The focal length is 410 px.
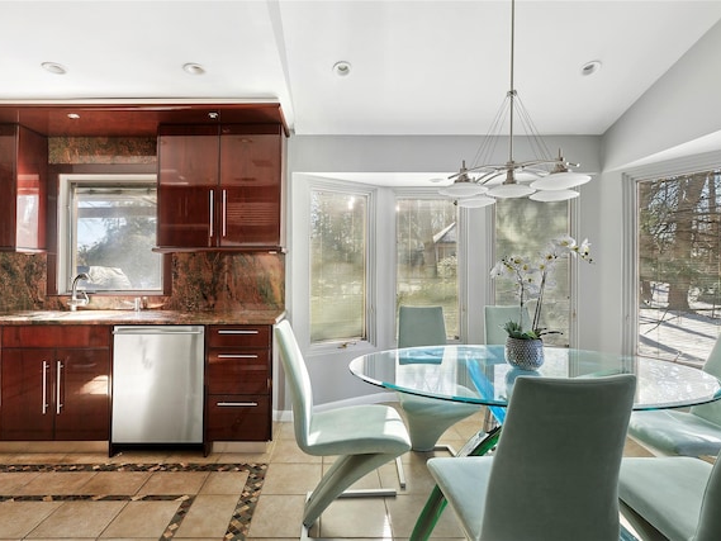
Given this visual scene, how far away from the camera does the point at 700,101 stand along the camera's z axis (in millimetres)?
2447

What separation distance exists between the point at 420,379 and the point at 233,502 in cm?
128

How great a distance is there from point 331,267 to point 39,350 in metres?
2.15

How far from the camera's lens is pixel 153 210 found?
137 inches

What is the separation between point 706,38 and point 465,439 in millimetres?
3023

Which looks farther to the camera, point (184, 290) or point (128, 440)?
point (184, 290)

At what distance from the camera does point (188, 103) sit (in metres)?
2.82

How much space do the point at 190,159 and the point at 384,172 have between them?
1.50 meters

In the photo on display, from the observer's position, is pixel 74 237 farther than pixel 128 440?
Yes

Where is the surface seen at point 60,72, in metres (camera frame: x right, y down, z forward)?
(-1.82, -1.20, 2.57)

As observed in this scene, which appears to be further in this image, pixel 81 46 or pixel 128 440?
pixel 128 440

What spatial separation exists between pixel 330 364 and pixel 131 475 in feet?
5.29

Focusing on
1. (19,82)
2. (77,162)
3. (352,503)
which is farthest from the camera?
(77,162)

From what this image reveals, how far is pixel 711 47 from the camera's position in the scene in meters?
2.39

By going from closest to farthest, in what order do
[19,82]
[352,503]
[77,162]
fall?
[352,503], [19,82], [77,162]

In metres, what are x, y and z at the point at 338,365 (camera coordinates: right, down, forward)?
(-0.19, 0.84, 3.68)

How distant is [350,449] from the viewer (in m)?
1.91

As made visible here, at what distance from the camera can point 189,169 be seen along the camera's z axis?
10.2ft

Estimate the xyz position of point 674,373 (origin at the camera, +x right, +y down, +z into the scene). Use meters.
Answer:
(1.52, 0.50, 1.96)

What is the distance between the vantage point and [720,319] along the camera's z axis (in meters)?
2.73

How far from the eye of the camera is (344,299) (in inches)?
149

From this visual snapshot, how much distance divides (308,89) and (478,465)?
2.64 meters

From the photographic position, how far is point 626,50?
2.61 m
